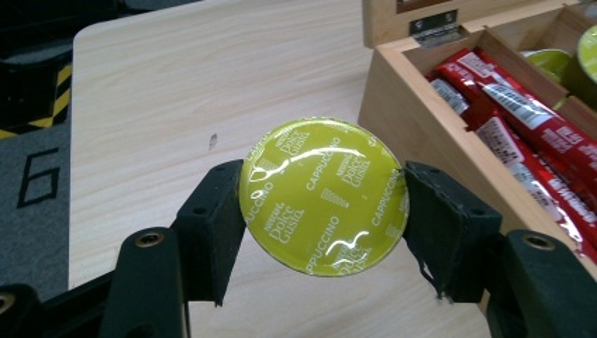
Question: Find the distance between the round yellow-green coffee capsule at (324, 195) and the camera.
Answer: 8.6 cm, roughly.

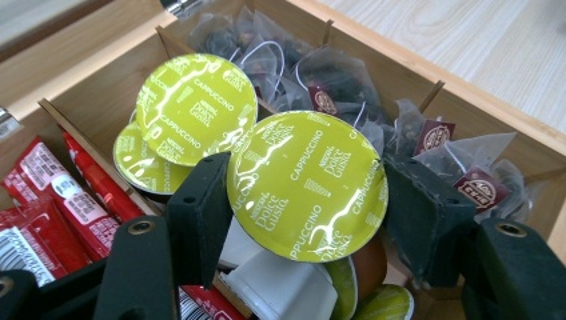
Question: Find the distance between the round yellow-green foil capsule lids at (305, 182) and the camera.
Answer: 8.4 cm, roughly.

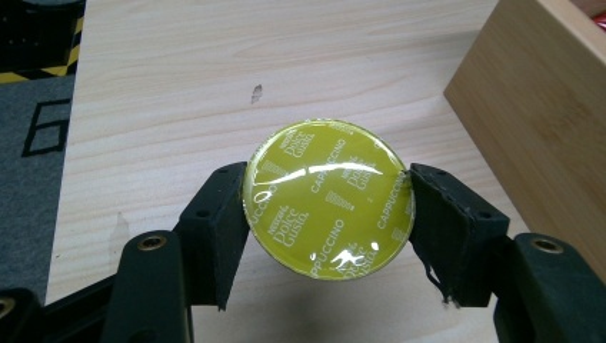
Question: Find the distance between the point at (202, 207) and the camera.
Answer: 7.3 cm, roughly.

